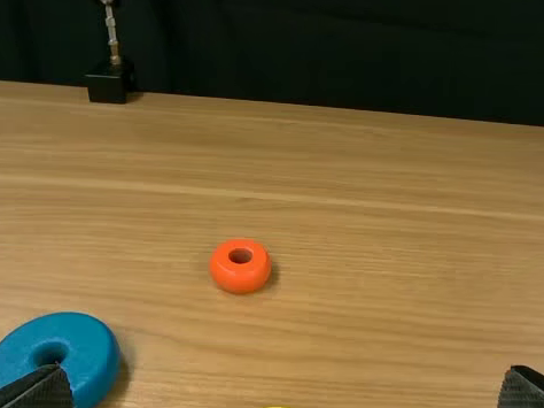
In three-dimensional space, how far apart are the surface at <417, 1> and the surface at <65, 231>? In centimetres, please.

55.0

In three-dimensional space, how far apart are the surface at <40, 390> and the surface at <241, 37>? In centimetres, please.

66.8

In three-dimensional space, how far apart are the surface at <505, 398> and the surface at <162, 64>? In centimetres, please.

72.1

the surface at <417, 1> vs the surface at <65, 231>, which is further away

surface at <417, 1>

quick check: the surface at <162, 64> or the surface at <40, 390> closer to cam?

surface at <40, 390>

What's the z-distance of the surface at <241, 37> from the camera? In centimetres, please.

68.7

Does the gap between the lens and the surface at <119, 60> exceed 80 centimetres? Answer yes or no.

no

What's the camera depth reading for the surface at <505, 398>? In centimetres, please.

8.8

